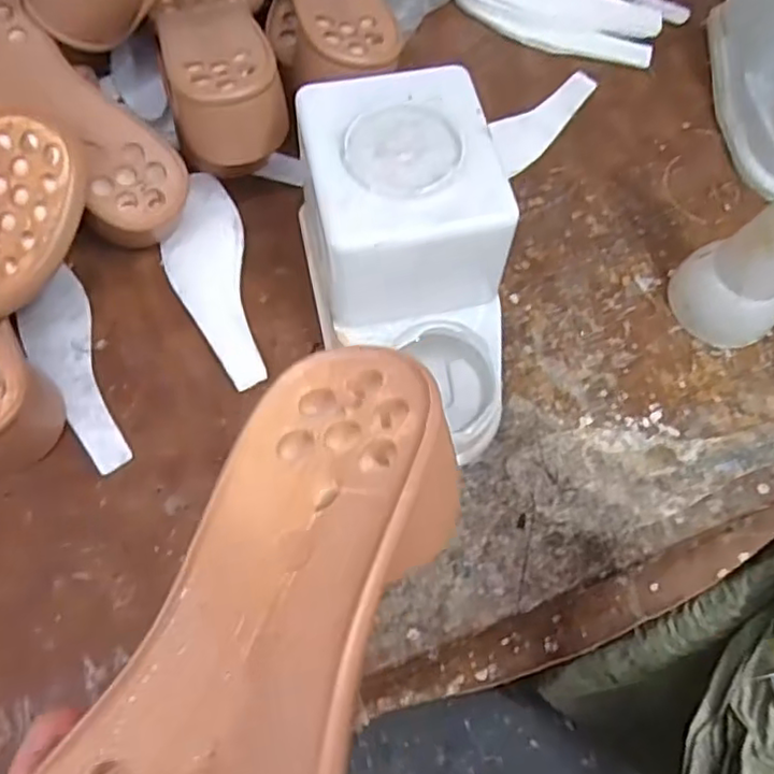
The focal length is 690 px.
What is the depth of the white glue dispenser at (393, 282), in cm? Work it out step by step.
Opposite edges: (411, 70), (466, 464)
Real size ≈ 22.8 cm
Size in the image = √((466 - 411)² + (464 - 70)²) = 398 px
Depth = focal length × real size / size in the image = 690 × 22.8 / 398 = 39.5 cm
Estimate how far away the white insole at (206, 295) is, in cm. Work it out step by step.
Opposite edges: (203, 173), (237, 391)
Real size ≈ 14.5 cm
Size in the image = √((237 - 203)² + (391 - 173)²) = 221 px
Depth = focal length × real size / size in the image = 690 × 14.5 / 221 = 45.3 cm
